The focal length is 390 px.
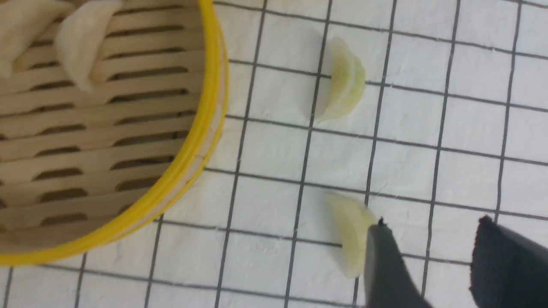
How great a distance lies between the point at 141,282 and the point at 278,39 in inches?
8.00

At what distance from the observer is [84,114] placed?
257mm

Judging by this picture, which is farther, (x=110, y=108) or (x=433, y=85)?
(x=433, y=85)

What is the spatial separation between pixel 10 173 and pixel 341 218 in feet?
0.720

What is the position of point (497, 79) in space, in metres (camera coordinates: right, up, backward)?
(0.162, 0.061, -0.294)

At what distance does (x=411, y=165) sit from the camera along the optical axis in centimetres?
28.7

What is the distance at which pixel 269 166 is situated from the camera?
28.4 centimetres

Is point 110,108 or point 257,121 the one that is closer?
point 110,108

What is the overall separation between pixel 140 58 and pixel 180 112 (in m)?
0.045

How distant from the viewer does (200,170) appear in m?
0.276

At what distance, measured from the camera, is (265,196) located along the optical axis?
0.928 ft

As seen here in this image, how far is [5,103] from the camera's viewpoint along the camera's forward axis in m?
0.257

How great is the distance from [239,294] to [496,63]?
257 mm

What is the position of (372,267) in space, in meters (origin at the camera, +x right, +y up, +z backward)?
(0.021, -0.024, -0.089)

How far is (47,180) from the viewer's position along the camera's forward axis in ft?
0.825

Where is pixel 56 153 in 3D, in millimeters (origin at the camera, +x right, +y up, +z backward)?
(-150, 5, -259)

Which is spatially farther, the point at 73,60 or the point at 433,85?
the point at 433,85

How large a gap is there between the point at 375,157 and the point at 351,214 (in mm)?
51

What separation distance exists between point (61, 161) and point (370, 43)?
0.232m

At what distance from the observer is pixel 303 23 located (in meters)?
0.294

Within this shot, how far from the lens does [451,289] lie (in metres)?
0.280
